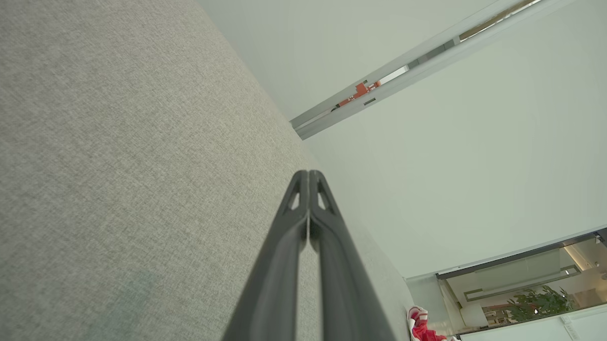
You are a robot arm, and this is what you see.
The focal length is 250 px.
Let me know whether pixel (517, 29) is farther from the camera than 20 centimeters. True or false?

True

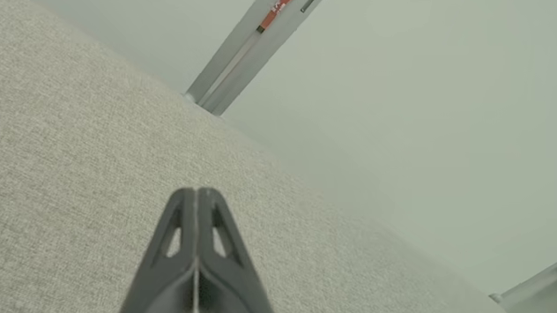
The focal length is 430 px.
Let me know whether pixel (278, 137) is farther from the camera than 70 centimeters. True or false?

True

